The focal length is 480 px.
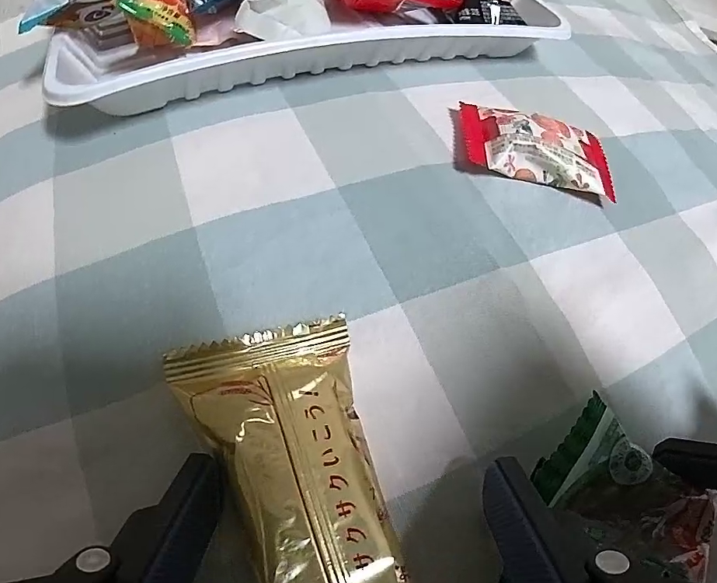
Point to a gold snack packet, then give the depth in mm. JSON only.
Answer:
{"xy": [305, 505], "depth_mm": 86}

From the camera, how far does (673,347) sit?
151 millimetres

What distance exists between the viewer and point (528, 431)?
0.130 m

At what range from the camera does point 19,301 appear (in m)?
0.134

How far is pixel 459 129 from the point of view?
20.0 centimetres

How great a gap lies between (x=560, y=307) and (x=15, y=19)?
0.392 m

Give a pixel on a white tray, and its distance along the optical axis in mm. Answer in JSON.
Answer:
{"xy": [288, 70], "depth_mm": 204}

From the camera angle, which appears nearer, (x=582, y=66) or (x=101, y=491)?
(x=101, y=491)

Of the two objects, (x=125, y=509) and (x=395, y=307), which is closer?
(x=125, y=509)

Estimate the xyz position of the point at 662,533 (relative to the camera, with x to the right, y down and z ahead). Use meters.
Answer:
(0.087, 0.066, 0.103)

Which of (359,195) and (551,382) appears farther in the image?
(359,195)

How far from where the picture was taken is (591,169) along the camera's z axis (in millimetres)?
183

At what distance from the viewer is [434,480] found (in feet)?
0.393

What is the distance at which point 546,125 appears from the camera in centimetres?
18.7

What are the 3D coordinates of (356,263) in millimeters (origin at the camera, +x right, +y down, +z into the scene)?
(-1, -9, 154)

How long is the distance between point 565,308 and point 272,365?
0.104 meters

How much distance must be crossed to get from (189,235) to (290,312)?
4.6 cm

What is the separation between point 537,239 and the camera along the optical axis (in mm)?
169

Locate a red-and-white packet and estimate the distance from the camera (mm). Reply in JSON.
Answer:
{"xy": [534, 151], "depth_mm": 180}

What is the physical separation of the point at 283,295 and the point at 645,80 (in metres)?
0.302
